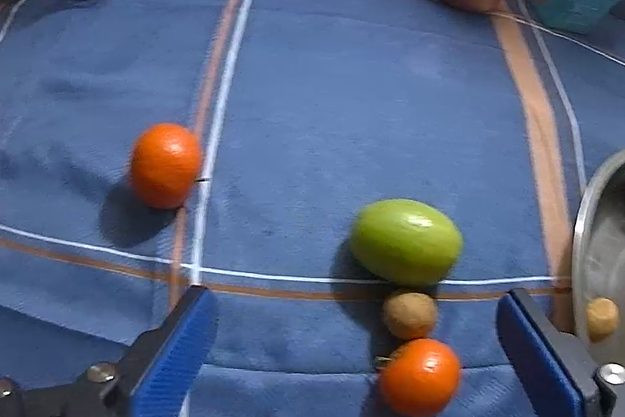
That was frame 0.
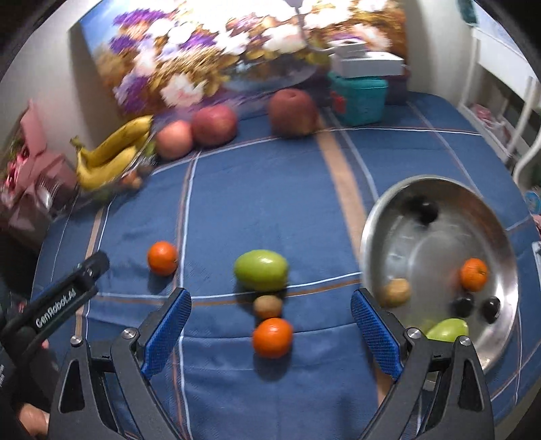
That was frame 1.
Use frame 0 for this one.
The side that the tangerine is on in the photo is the right.
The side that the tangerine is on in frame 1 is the left.
